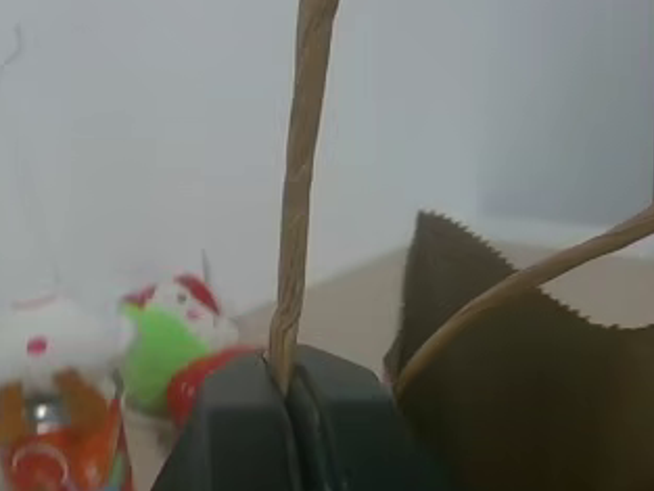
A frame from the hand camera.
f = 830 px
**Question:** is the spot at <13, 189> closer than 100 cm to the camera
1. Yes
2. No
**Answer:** 1

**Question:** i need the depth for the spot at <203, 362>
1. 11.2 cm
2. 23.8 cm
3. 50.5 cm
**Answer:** 3

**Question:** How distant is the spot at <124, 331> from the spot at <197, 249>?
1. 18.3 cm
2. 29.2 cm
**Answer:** 2

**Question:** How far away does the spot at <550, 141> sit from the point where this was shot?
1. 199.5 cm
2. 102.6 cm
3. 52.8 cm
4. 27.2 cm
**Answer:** 2

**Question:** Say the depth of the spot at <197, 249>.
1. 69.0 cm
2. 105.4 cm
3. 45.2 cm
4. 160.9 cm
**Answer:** 1

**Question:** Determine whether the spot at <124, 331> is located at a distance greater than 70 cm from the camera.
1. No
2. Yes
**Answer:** 1

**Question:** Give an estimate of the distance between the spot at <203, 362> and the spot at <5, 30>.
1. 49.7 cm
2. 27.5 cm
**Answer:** 2

